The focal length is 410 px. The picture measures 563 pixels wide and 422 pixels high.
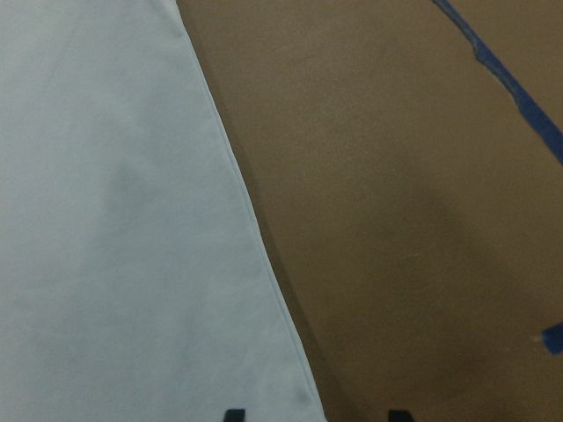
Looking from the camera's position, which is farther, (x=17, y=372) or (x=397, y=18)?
(x=397, y=18)

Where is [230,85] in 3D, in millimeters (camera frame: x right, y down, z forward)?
(-33, -78, 257)

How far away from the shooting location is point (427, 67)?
234 millimetres

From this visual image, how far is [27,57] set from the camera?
0.993 feet

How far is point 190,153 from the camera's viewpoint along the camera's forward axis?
242 mm

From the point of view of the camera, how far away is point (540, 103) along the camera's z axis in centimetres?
21.2

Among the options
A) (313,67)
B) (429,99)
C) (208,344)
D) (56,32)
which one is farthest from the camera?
(56,32)

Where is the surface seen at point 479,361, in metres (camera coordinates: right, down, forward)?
(0.084, 0.065, 0.174)

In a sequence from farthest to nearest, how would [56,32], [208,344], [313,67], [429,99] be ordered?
[56,32], [313,67], [429,99], [208,344]

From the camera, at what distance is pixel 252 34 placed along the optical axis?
0.269 m

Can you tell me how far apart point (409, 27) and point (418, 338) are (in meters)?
0.181

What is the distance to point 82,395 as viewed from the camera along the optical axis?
0.200 m

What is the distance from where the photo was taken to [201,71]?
0.265 metres

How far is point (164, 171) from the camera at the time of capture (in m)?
0.240

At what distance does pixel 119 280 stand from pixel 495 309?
18.7 centimetres

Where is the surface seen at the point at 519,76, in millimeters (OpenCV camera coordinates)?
(129, -73, 221)

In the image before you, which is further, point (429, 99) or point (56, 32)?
point (56, 32)

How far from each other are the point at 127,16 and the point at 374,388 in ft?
0.967

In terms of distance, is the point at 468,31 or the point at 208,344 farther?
the point at 468,31

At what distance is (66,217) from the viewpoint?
0.241m

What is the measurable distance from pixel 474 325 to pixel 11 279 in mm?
246

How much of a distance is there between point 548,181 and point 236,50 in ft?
0.644

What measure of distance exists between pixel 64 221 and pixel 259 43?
16.4cm
